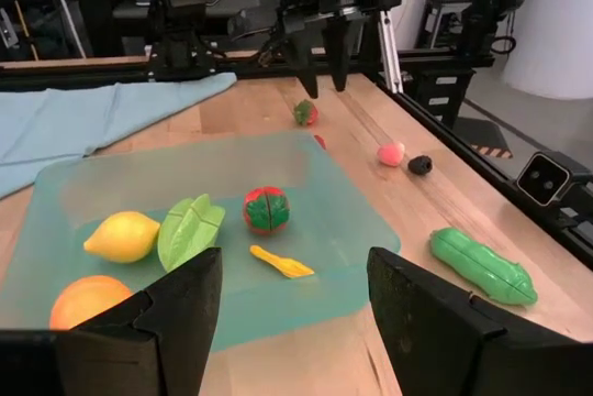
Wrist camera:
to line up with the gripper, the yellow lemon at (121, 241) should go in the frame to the right.
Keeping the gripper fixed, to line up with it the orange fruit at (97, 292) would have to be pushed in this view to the right.
